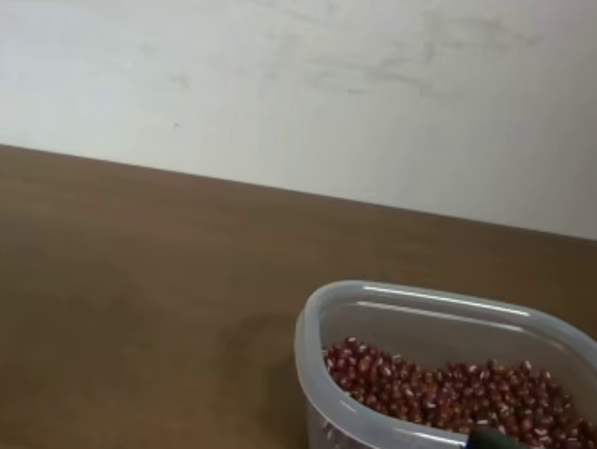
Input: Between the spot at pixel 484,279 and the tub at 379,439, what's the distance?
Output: Approx. 326 millimetres.
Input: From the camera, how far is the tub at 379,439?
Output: Approx. 248 millimetres.
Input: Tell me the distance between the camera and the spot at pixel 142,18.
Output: Approx. 550 millimetres.
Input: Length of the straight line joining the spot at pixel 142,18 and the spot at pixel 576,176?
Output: Approx. 457 millimetres.
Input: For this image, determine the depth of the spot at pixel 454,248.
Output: Approx. 585 millimetres.
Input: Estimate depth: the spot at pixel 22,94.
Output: Approx. 575 millimetres.
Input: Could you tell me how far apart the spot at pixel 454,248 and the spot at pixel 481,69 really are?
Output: Approx. 169 millimetres.
